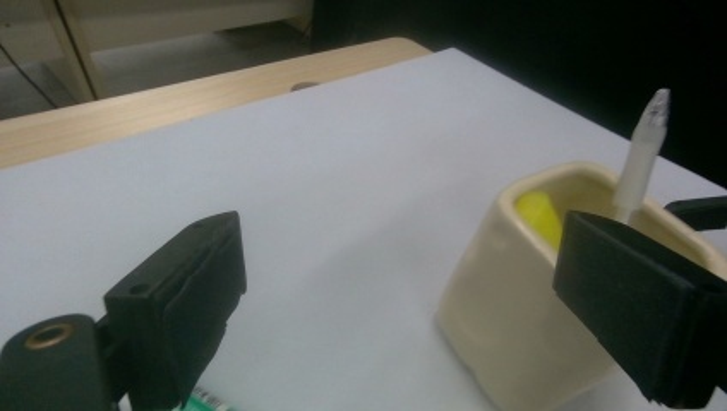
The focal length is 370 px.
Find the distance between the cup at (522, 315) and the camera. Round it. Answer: about 16 centimetres
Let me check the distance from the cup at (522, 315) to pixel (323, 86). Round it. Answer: about 34 centimetres
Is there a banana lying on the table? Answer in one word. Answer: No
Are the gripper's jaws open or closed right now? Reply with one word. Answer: Open
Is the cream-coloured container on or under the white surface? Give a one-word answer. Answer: On
